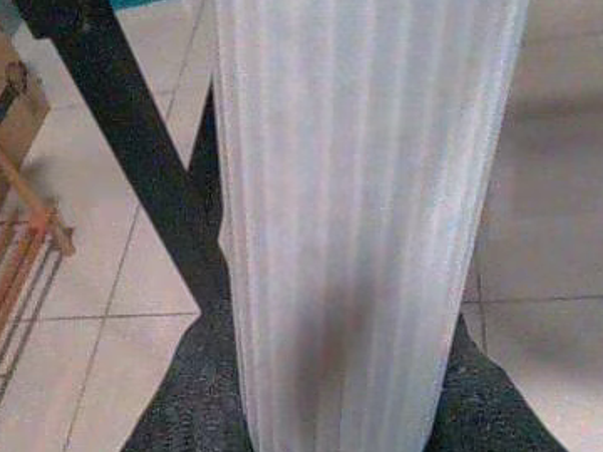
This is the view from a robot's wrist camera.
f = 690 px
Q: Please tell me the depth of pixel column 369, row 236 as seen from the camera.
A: 5.5 cm
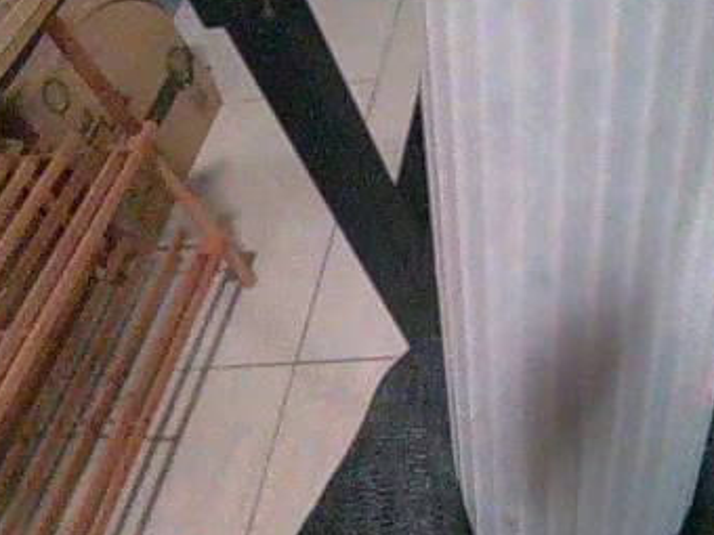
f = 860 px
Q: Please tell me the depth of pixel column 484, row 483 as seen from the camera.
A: 6.4 cm
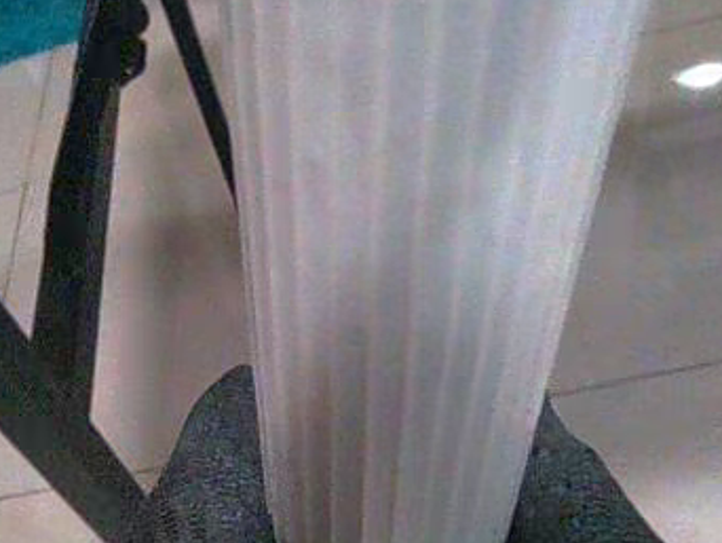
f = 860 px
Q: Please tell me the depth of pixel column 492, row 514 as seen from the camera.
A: 6.5 cm
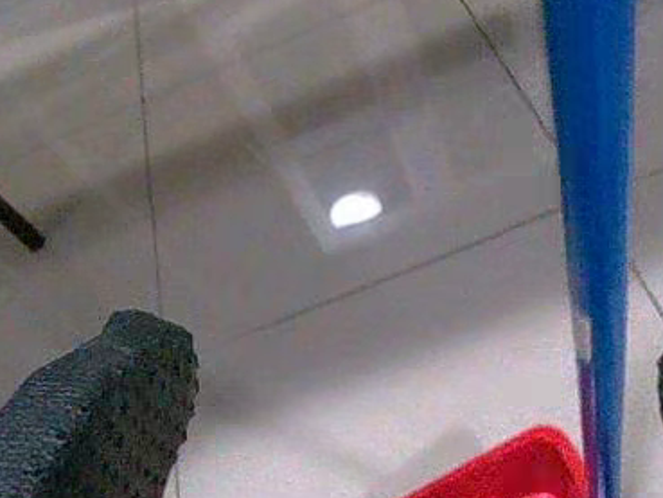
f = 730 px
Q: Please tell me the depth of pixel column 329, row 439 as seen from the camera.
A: 77.0 cm
